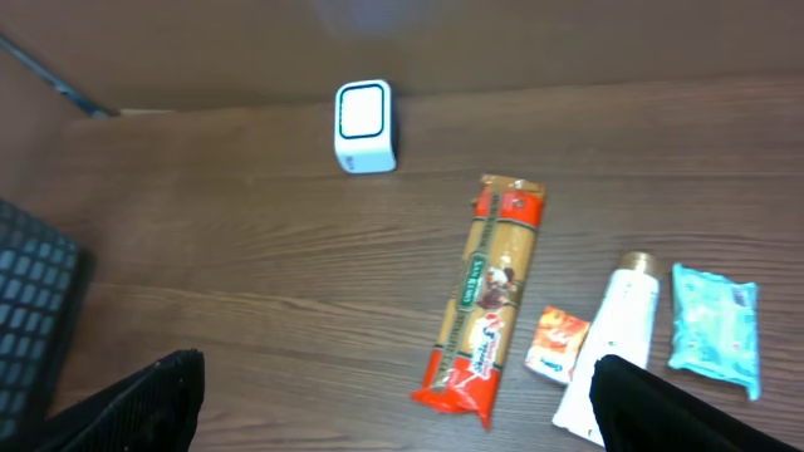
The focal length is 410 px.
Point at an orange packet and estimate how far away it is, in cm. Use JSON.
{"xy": [562, 330], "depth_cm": 46.1}
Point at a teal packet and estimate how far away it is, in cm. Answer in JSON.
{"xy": [716, 340], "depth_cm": 42.4}
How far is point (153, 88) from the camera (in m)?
0.856
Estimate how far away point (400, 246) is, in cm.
59.4
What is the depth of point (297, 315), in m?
0.585
